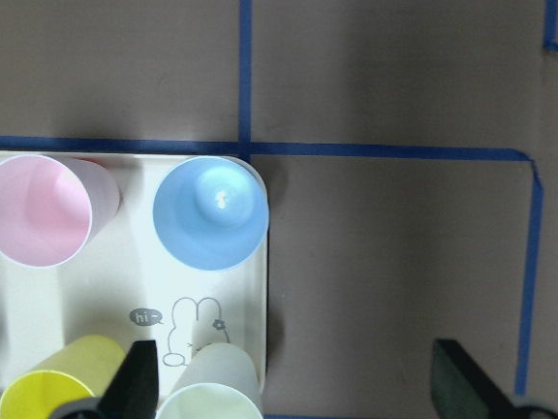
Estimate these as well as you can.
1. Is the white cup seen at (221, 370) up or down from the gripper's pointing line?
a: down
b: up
a
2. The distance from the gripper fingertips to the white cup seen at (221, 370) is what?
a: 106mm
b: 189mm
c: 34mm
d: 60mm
b
